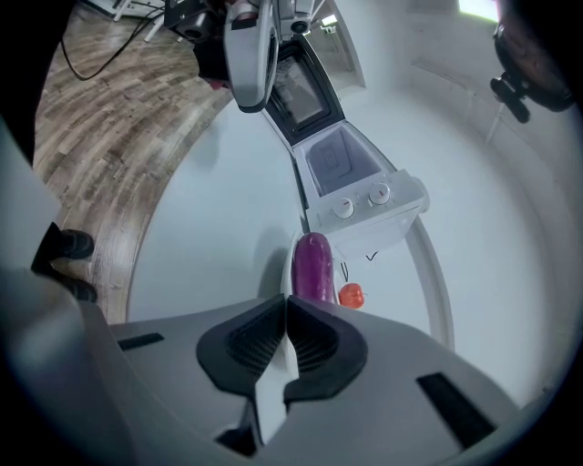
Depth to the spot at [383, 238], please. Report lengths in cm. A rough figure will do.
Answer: Depth: 33 cm.
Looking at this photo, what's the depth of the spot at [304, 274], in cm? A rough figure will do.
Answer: It's 14 cm away.
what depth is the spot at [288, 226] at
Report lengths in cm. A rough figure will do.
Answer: Close to 25 cm.
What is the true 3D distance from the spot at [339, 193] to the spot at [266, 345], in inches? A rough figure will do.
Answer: About 13 in.
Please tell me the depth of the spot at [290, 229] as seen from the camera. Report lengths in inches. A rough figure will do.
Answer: Around 10 in.
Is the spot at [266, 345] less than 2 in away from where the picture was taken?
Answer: No.
